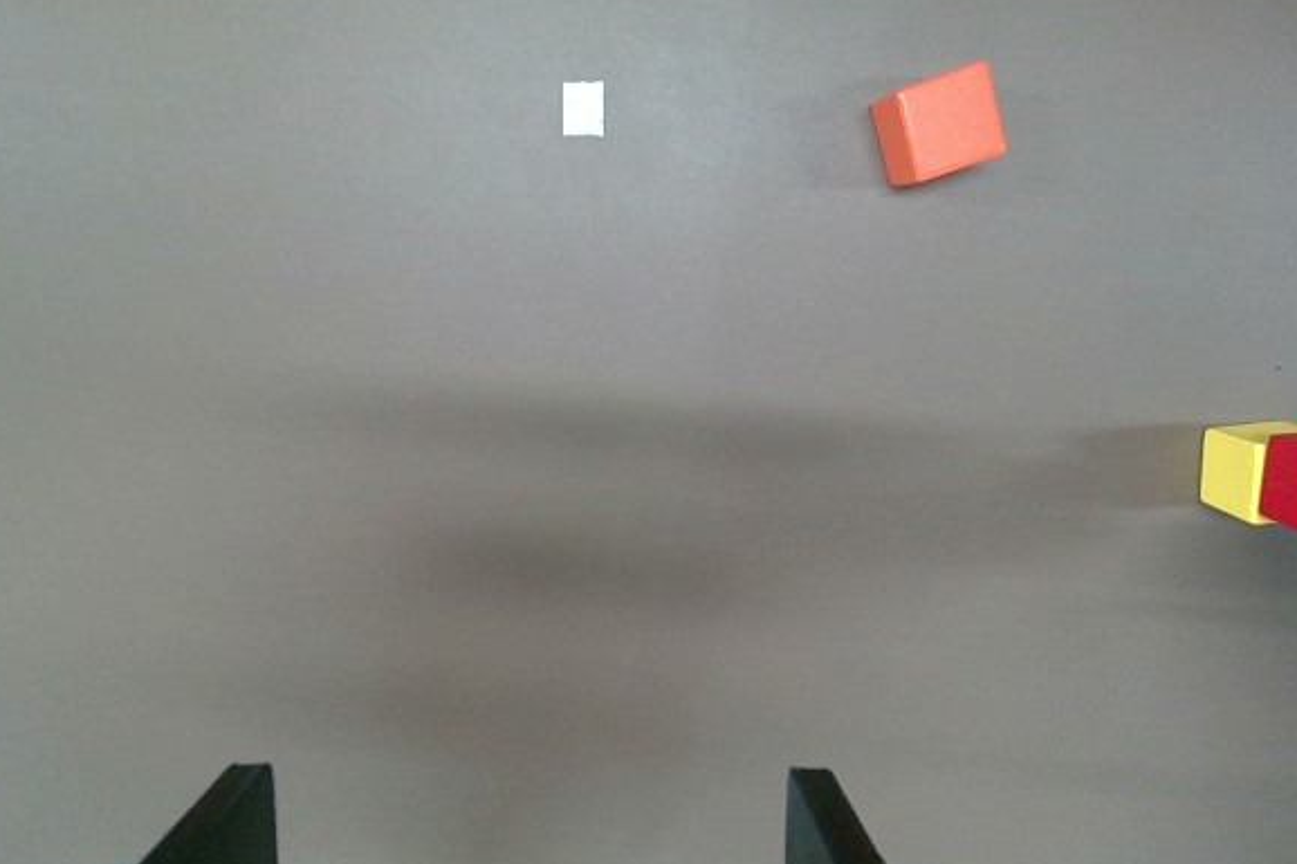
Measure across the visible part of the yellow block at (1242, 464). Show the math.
Real size: about 5.8 cm
Opposite edges: (1229, 513), (1254, 422)
Size in pixels = sqrt((1254 - 1229)^2 + (513 - 422)^2) = 94 px
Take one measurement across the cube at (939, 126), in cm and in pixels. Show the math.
Real size: about 4.9 cm
Opposite edges: (925, 82), (955, 172)
Size in pixels = sqrt((955 - 925)^2 + (172 - 82)^2) = 95 px
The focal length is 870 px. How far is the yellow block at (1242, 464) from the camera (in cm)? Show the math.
Depth = focal length * real size / size in pixels = 870 * 5.8 / 94 = 53.7 cm
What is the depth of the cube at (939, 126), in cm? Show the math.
Depth = focal length * real size / size in pixels = 870 * 4.9 / 95 = 44.9 cm
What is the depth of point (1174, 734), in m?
0.60
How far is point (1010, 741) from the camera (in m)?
0.60
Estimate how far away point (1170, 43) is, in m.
0.49
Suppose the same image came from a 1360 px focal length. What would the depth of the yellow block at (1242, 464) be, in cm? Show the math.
Depth = focal length * real size / size in pixels = 1360 * 5.8 / 94 = 83.9 cm
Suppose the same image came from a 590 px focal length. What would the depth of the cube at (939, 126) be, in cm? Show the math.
Depth = focal length * real size / size in pixels = 590 * 4.9 / 95 = 30.4 cm
